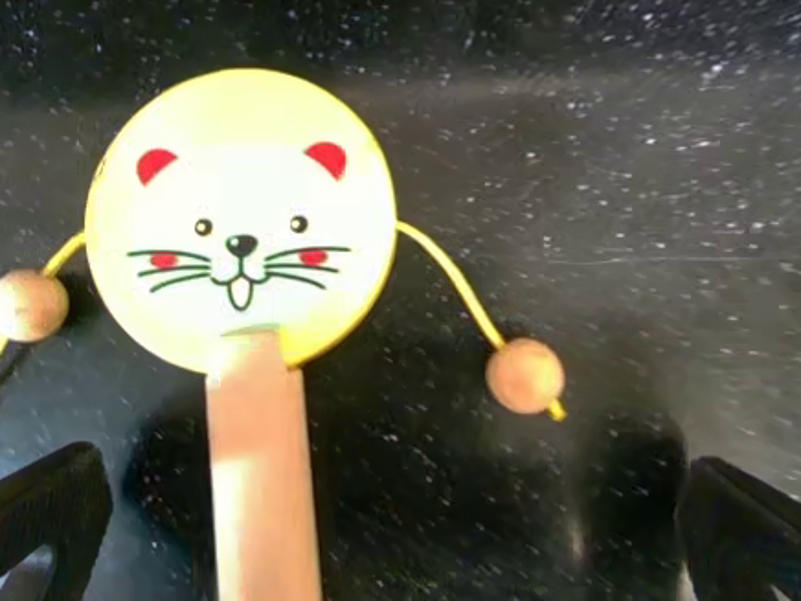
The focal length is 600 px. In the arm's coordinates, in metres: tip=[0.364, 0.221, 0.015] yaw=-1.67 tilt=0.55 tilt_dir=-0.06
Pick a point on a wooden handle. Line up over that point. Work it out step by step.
Wooden handle: pixel (261, 473)
Spot straight below the gripper: (396, 453)
Error right in the picture: about -0.018 m
Error up in the picture: about 0.001 m
Picture right, in the arm's axes = (cos(yaw), sin(yaw)) = (cos(-1.67), sin(-1.67)) = (-0.099, -0.995)
Picture up, in the arm's axes = (-sin(yaw), cos(yaw)) = (0.995, -0.099)
Move = error right * picture right + error up * picture up = -0.018 * (-0.099, -0.995) + 0.001 * (0.995, -0.099) = (0.003, 0.018) m
Target = tip + move = (0.364, 0.221) + (0.003, 0.018) = (0.367, 0.239) m
Distance to move = sqrt(0.003^2 + 0.018^2) = 0.018 m
Lined up before the move (within 0.02 m)? 0.018 < 0.02, so yes
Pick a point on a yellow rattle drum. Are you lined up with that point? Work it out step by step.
Yellow rattle drum: pixel (245, 232)
Spot straight below the gripper: (396, 453)
Error right in the picture: about -0.024 m
Error up in the picture: about 0.036 m
Picture right, in the arm's axes = (cos(yaw), sin(yaw)) = (cos(-1.67), sin(-1.67)) = (-0.099, -0.995)
Picture up, in the arm's axes = (-sin(yaw), cos(yaw)) = (0.995, -0.099)
Move = error right * picture right + error up * picture up = -0.024 * (-0.099, -0.995) + 0.036 * (0.995, -0.099) = (0.038, 0.020) m
Target = tip + move = (0.364, 0.221) + (0.038, 0.020) = (0.402, 0.241) m
Distance to move = sqrt(0.038^2 + 0.020^2) = 0.043 m
Lined up (within 0.02 m)? 0.043 >= 0.02, so no
